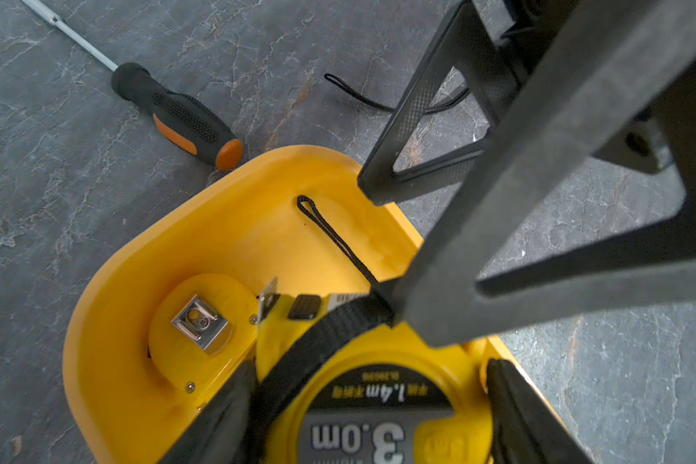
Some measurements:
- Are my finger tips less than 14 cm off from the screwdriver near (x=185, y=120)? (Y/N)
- N
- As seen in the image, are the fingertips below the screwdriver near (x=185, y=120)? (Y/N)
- Y.
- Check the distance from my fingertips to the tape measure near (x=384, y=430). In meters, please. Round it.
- The fingertips are 0.02 m from the tape measure near (x=384, y=430).
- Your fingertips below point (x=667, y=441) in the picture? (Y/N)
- N.
